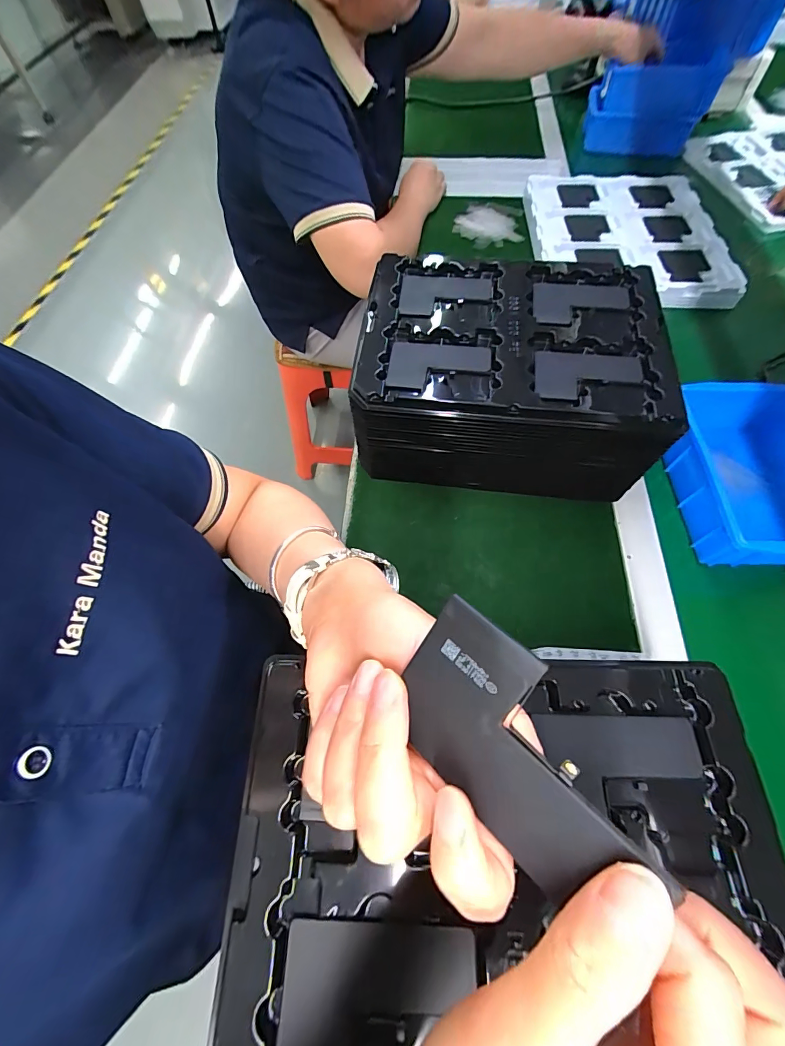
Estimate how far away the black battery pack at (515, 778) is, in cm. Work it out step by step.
Opposite edges: (431, 629), (677, 906)
Physical span ≈ 12.3 cm
Span in the image = √((677 − 431)² + (906 − 629)²) = 370 px
Focal length ≈ 400 px
Depth = focal length × physical span / span in the image = 400 × 12.3 / 370 = 13.3 cm
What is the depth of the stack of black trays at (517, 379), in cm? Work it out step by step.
Opposite edges: (349, 389), (681, 389)
Physical span ≈ 37.1 cm
Span in the image = 681 − 349 = 332 px
Depth = focal length × physical span / span in the image = 400 × 37.1 / 332 = 44.7 cm
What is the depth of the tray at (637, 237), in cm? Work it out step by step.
Opposite edges: (530, 243), (726, 243)
Physical span ≈ 32.6 cm
Span in the image = 726 − 530 = 196 px
Depth = focal length × physical span / span in the image = 400 × 32.6 / 196 = 66.5 cm
